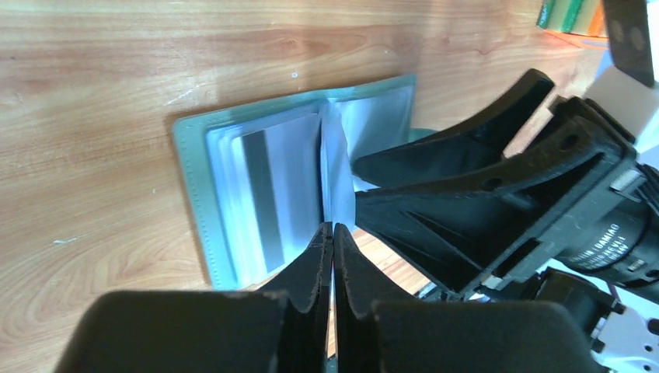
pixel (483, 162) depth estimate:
199 millimetres.
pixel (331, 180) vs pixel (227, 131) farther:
Pixel (331, 180).
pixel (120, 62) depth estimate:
125 millimetres.
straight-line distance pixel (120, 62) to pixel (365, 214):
128 millimetres.
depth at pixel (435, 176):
212 millimetres.
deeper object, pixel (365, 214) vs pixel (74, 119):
Pixel (365, 214).
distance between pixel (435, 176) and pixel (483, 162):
29 millimetres.
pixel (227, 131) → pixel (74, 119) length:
57 millimetres.
